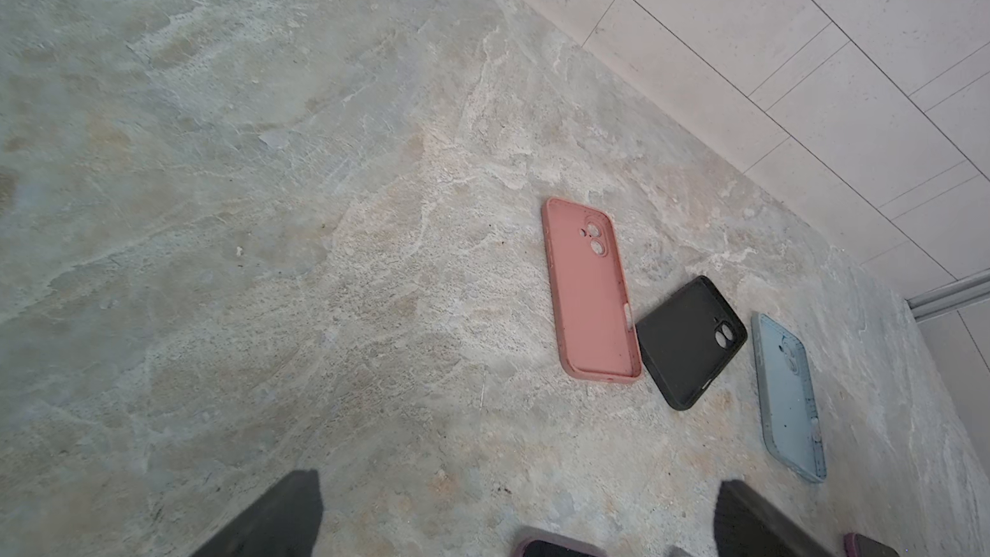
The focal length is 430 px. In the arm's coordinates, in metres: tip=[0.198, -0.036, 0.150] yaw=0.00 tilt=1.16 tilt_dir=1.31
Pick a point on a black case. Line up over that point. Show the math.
Black case: at (686, 359)
Spot straight below the gripper: (348, 540)
Gap right in the image ~ 0.261 m
Gap up in the image ~ 0.131 m
Image right, in the arm's axes = (cos(yaw), sin(yaw)) = (cos(0.00), sin(0.00)) = (1.000, 0.000)
Image up, in the arm's axes = (-sin(yaw), cos(yaw)) = (0.000, 1.000)
Move = gap right * image right + gap up * image up = 0.261 * (1.000, 0.000) + 0.131 * (0.000, 1.000) = (0.261, 0.131) m
Target = tip + move = (0.198, -0.036) + (0.261, 0.131) = (0.459, 0.095) m
Length of the move = sqrt(0.261**2 + 0.131**2) = 0.292 m
Lined up already (within 0.02 m)? 0.292 >= 0.02, so no
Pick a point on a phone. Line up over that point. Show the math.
Phone: at (596, 335)
Spot straight below the gripper: (348, 540)
Gap right in the image ~ 0.161 m
Gap up in the image ~ 0.130 m
Image right, in the arm's axes = (cos(yaw), sin(yaw)) = (cos(0.00), sin(0.00)) = (1.000, 0.000)
Image up, in the arm's axes = (-sin(yaw), cos(yaw)) = (0.000, 1.000)
Move = gap right * image right + gap up * image up = 0.161 * (1.000, 0.000) + 0.130 * (0.000, 1.000) = (0.161, 0.130) m
Target = tip + move = (0.198, -0.036) + (0.161, 0.130) = (0.359, 0.094) m
Length of the move = sqrt(0.161**2 + 0.130**2) = 0.207 m
Lined up already (within 0.02 m)? 0.207 >= 0.02, so no
